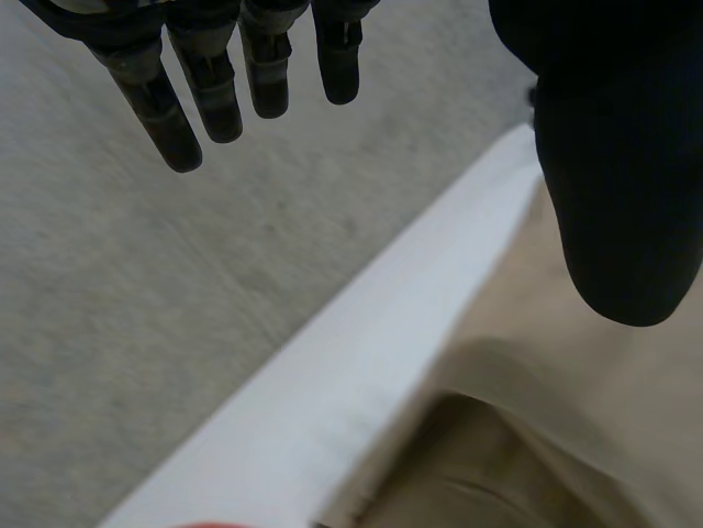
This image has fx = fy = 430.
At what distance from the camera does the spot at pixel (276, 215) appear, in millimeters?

~664 mm

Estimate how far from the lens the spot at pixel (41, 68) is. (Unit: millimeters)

~531 mm

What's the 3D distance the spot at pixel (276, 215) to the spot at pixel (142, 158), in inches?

~7.8 in

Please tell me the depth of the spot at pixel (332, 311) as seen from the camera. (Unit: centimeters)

~64.9 cm

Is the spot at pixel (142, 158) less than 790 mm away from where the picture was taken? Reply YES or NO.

YES

